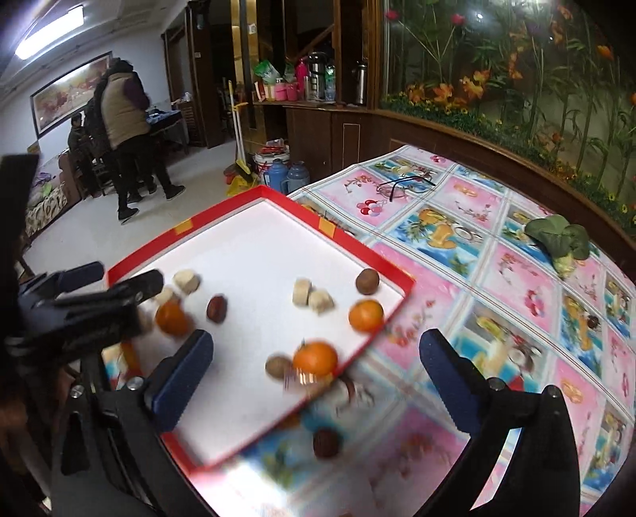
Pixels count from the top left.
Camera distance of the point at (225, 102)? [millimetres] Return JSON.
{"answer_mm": 3070}
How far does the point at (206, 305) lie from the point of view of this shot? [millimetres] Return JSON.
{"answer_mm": 231}
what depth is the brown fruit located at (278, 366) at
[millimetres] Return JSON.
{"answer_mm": 174}
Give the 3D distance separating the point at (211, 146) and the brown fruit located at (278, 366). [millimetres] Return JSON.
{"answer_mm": 3805}
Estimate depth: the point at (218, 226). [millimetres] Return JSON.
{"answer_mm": 319}
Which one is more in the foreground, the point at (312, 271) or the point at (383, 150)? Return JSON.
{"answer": "point at (312, 271)"}
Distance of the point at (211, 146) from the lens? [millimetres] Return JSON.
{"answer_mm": 3150}
